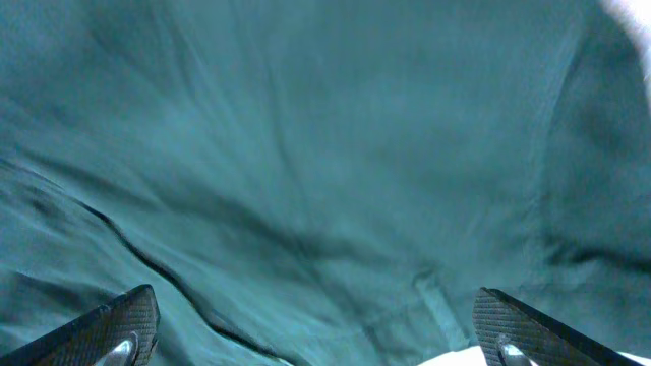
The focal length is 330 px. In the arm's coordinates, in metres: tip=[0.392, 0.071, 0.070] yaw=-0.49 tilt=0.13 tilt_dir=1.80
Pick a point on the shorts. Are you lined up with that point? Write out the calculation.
Shorts: pixel (304, 153)
Going straight down, the gripper lands at: (336, 200)
Offset right in the image ≈ -0.016 m
Offset up in the image ≈ 0.024 m
Image right, in the arm's axes = (cos(yaw), sin(yaw)) = (cos(-0.49), sin(-0.49)) = (0.882, -0.471)
Image up, in the arm's axes = (-sin(yaw), cos(yaw)) = (0.471, 0.882)
Move = offset right × image right + offset up × image up = -0.016 × (0.882, -0.471) + 0.024 × (0.471, 0.882) = (-0.003, 0.029) m
Goal = tip + move = (0.392, 0.071) + (-0.003, 0.029) = (0.389, 0.100) m
Distance to move = √((-0.003)² + 0.029²) = 0.029 m
Lined up (within 0.02 m)? 0.029 ≥ 0.02, so no
